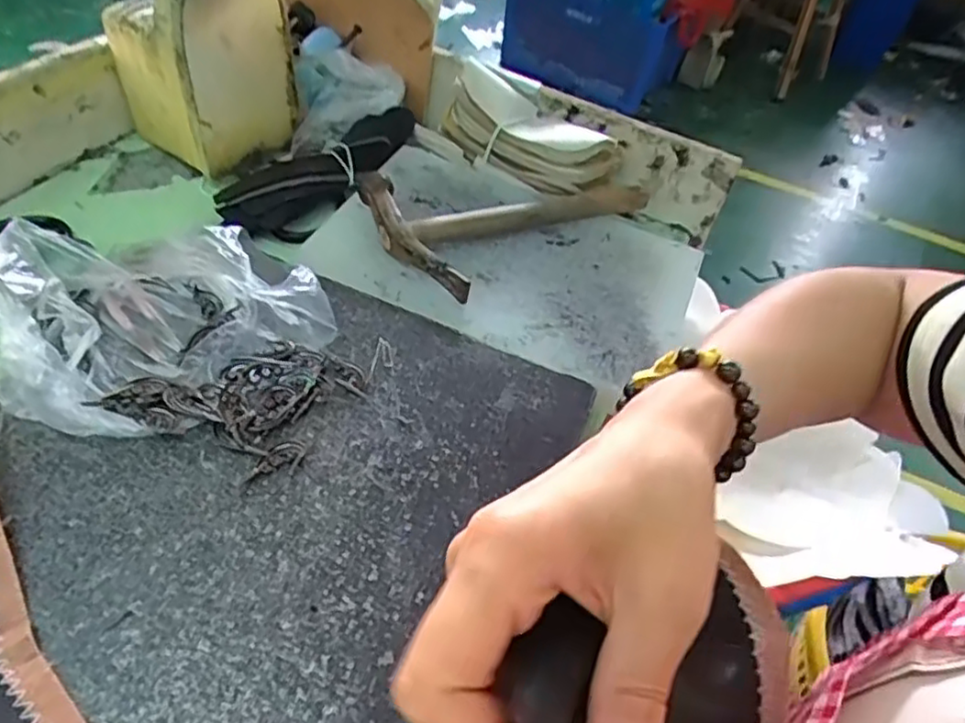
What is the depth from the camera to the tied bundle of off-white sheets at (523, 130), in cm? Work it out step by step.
Edges: (438, 61), (617, 167)
Actual size across the line of sight ≈ 19.2 cm
Apparent size = √((617 - 438)² + (167 - 61)²) = 208 px
Focal length ≈ 670 px
Distance = focal length · actual size / apparent size = 670 · 19.2 / 208 = 61.8 cm
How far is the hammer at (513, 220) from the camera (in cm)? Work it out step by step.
Edges: (358, 188), (647, 202)
Actual size across the line of sight ≈ 25.1 cm
Apparent size = √((647 - 358)² + (202 - 188)²) = 289 px
Distance = focal length · actual size / apparent size = 670 · 25.1 / 289 = 58.2 cm
